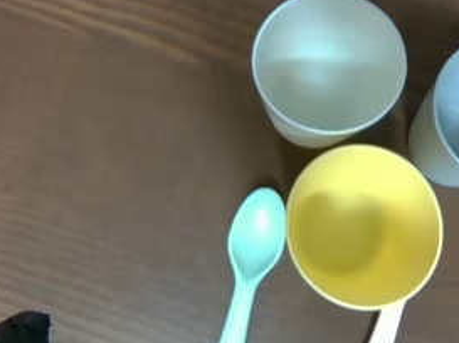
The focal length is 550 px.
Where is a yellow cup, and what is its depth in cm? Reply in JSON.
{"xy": [362, 205], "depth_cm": 33.5}
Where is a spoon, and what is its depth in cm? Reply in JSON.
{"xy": [258, 231], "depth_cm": 32.7}
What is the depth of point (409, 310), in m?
0.334
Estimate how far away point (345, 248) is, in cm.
33.4
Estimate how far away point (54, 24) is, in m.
0.350
